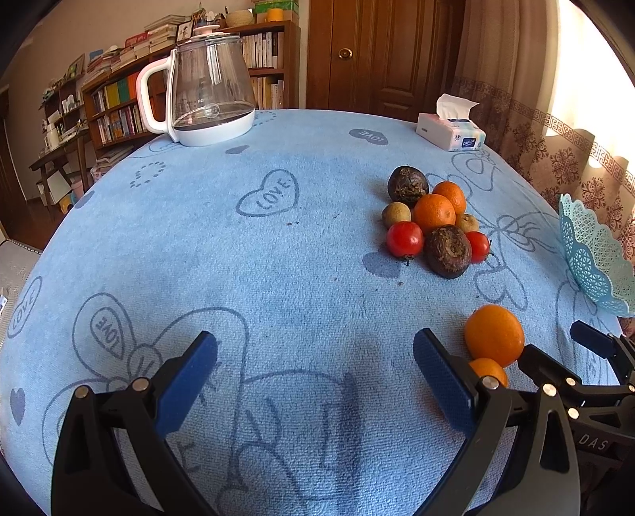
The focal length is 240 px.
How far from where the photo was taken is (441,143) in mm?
361

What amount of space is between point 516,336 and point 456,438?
0.223ft

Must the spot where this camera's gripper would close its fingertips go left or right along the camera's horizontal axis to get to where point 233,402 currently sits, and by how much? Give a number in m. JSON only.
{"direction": "left", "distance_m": 0.042}

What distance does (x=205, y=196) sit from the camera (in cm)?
22.6

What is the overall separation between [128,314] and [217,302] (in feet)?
0.23

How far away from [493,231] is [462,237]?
0.09 m

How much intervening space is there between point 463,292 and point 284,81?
120.9 cm

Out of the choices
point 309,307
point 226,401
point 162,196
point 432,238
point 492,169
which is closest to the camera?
point 226,401

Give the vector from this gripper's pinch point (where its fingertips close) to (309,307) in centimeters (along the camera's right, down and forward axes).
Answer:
(-0.3, -0.7, 2.0)

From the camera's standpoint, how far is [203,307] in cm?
14.4

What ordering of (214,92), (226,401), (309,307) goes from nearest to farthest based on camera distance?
1. (226,401)
2. (309,307)
3. (214,92)

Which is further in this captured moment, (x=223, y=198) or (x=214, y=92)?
(x=214, y=92)

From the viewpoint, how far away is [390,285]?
0.16 metres

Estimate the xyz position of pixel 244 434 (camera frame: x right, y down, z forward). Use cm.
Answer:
(-3.4, 8.5, 9.4)

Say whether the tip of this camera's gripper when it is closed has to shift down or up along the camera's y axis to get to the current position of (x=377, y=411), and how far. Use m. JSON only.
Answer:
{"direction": "down", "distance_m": 0.043}

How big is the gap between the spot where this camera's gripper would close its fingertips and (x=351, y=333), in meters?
0.03

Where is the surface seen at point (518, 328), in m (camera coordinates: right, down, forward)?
(0.123, 0.040, 0.105)

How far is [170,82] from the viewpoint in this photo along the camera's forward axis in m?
0.25

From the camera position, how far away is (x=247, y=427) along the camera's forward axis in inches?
3.85

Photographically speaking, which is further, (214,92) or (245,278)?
(214,92)

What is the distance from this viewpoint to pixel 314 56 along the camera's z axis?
0.97m

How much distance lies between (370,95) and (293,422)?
1.45 metres

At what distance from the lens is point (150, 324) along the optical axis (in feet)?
0.43

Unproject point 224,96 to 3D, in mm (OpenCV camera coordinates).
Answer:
(-140, -258, 297)

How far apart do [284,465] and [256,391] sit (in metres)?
0.04

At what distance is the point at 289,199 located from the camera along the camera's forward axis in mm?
226

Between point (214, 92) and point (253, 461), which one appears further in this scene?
point (214, 92)
